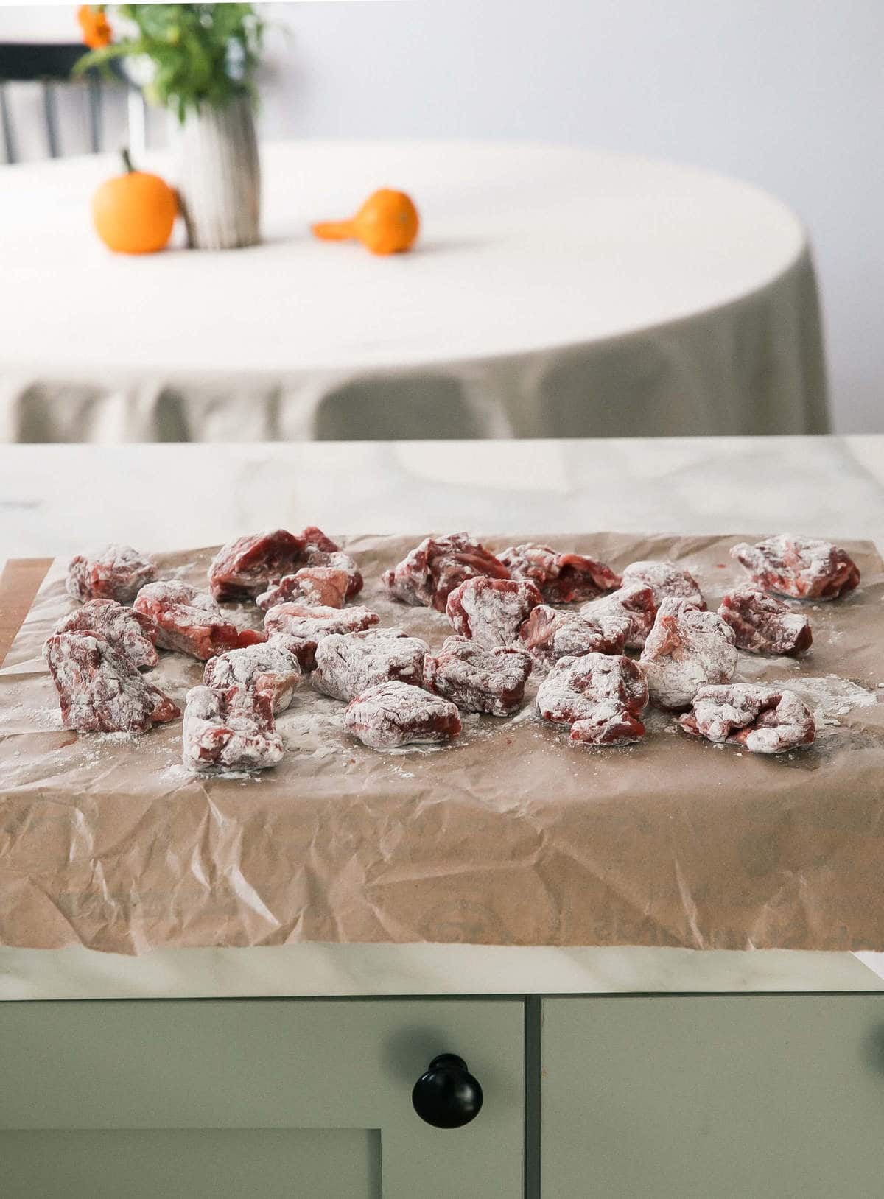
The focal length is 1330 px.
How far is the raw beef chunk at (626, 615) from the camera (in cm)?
90.1
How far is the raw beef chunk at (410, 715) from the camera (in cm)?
77.1
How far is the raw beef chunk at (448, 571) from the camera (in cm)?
97.5
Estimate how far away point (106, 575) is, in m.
0.983
